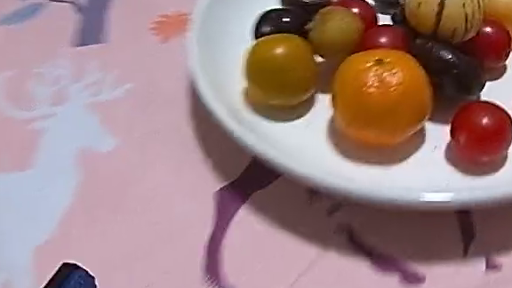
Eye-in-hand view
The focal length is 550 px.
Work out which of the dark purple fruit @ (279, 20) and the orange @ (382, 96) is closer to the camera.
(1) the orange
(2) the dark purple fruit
1
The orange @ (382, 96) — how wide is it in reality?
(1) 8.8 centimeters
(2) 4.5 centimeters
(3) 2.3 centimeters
2
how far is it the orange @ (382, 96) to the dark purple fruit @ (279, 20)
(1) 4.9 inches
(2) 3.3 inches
2
